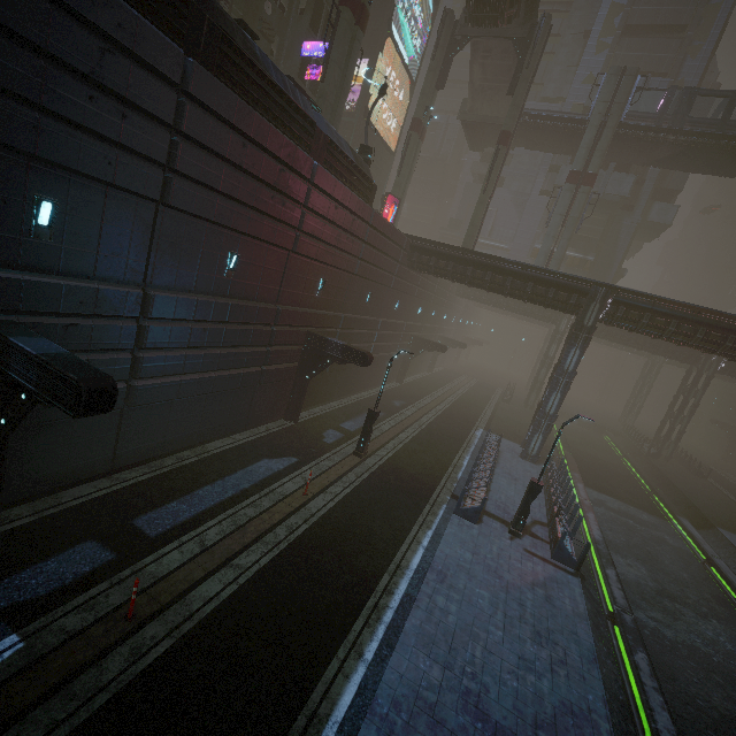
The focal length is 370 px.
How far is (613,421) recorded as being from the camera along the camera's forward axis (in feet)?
178

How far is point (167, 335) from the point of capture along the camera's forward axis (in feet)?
37.5

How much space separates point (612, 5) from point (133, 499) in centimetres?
6334

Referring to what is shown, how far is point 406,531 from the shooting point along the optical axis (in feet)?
43.6

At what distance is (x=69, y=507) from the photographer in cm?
983

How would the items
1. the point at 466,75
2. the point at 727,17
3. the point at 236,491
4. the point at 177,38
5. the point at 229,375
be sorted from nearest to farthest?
the point at 177,38, the point at 236,491, the point at 229,375, the point at 727,17, the point at 466,75

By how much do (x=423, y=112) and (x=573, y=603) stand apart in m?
34.5

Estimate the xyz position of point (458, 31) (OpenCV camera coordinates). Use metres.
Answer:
(7.20, -26.84, 29.36)

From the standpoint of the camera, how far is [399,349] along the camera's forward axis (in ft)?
109

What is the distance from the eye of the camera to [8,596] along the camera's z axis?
7.32 meters

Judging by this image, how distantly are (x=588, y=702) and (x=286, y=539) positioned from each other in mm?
8598

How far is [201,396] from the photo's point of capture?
13945 millimetres

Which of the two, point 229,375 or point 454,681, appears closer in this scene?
point 454,681

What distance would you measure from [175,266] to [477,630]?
13.5 meters

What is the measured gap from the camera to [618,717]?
32.0 ft

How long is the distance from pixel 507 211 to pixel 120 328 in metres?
50.7

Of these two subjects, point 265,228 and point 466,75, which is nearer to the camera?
point 265,228

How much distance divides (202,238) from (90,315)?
400 centimetres

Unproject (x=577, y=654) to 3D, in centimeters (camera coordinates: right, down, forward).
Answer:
(584, 798, 1023)

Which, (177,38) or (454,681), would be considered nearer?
(454,681)

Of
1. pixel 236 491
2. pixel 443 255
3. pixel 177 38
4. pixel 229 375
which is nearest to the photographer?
pixel 177 38

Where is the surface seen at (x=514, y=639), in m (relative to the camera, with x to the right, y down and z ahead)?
(4.01, 7.44, 10.07)

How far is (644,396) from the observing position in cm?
5097
